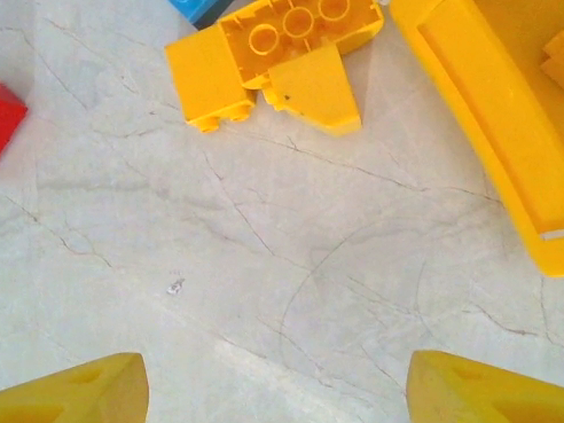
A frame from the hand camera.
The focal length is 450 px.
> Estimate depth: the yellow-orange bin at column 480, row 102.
16.3 cm
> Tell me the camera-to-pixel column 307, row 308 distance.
21.3 cm
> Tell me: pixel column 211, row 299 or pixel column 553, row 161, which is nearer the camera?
Pixel column 553, row 161
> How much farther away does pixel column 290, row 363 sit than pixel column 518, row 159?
5.4 cm
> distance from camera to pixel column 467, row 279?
19.9 cm
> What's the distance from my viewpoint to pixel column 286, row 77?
17.9 cm
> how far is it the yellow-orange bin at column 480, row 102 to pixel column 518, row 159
2.4 cm
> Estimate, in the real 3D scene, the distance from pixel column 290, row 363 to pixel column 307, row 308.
2.8 cm
